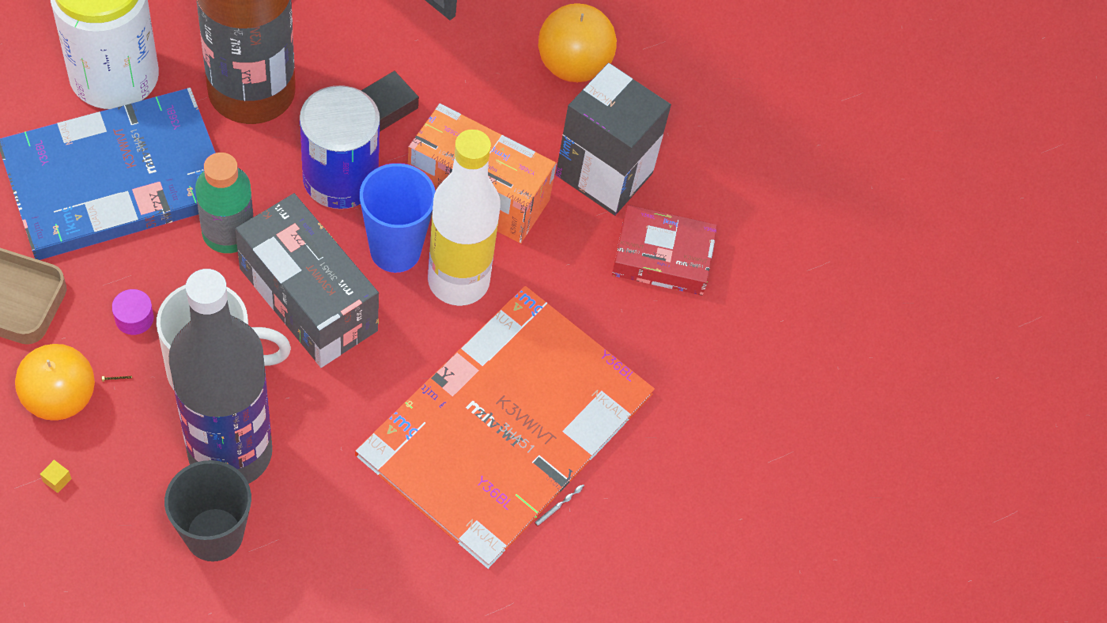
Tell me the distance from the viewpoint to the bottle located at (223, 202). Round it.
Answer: Depth: 1.6 meters.
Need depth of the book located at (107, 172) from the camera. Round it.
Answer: It's 1.7 meters away.
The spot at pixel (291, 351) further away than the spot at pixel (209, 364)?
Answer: yes
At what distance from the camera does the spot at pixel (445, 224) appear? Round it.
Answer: Depth: 1.6 meters.
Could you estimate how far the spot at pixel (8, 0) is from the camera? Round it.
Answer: About 1.8 meters.
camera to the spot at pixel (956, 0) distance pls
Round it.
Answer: 1.9 meters from the camera.
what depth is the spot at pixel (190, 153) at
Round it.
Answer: Roughly 1.7 meters from the viewpoint.
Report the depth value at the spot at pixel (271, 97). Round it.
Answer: Looks like 1.7 meters.
